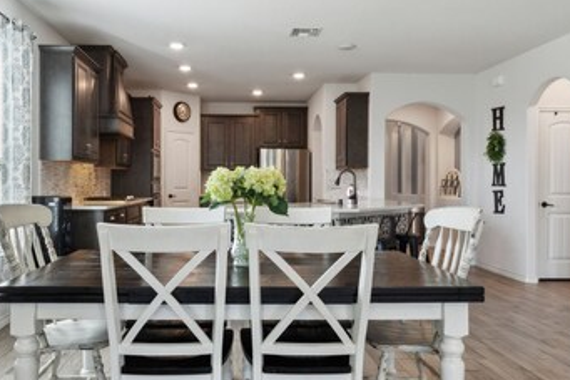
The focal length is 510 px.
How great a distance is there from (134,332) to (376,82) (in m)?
5.87

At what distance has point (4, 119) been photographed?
389 cm

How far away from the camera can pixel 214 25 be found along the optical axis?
484 centimetres

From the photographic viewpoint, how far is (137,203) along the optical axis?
19.4 ft

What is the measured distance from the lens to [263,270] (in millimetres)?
2247

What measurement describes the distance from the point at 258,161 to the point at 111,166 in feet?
10.6

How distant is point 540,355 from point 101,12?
14.5 feet

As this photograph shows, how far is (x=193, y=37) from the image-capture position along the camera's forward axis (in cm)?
524

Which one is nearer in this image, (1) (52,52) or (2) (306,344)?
(2) (306,344)

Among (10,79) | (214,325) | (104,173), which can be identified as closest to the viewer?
(214,325)

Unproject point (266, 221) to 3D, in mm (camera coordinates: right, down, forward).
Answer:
(-127, 199, 3218)

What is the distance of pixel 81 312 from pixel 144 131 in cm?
565

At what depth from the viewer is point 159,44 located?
18.0 feet

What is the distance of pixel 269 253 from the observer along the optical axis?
70.4 inches

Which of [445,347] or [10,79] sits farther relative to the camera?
[10,79]

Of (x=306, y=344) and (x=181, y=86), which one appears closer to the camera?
(x=306, y=344)

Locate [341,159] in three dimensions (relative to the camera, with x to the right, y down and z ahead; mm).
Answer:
(791, -436, 7419)

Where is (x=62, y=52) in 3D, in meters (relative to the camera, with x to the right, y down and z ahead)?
(-2.09, -1.29, 4.61)

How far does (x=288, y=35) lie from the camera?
5209 millimetres

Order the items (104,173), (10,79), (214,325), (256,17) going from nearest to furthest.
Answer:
1. (214,325)
2. (10,79)
3. (256,17)
4. (104,173)

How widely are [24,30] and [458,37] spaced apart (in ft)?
13.6

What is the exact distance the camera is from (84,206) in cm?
462

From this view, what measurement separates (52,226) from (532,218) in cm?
523
